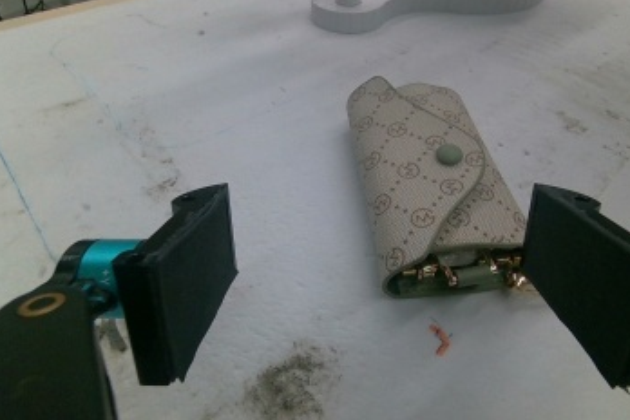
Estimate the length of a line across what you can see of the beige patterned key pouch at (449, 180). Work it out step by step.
True size ≈ 5.6 cm
Edges: (366, 196), (497, 171)
Size in the image = √((497 − 366)² + (196 − 171)²) = 133 px
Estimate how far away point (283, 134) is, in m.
0.21
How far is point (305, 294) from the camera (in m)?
0.15
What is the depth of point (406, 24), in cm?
31.2
